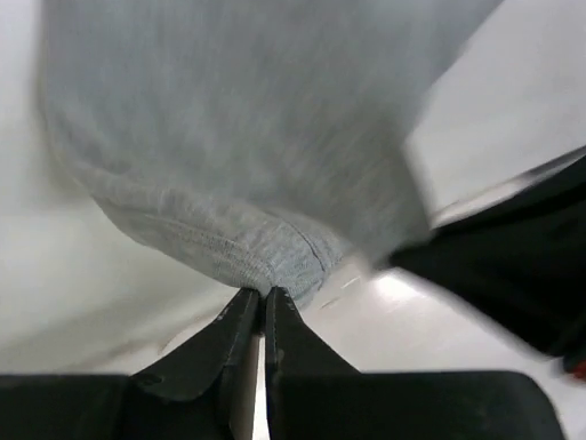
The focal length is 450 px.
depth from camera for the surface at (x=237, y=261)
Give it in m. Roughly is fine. Roughly 0.15 metres.
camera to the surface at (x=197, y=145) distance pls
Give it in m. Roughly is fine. The depth is 0.23 metres.
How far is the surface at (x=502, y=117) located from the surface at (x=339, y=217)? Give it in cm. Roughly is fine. Around 18 centimetres.
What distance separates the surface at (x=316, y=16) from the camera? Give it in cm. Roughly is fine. The depth is 24 centimetres.
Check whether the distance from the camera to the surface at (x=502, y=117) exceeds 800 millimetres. no
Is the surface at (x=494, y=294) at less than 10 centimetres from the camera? no
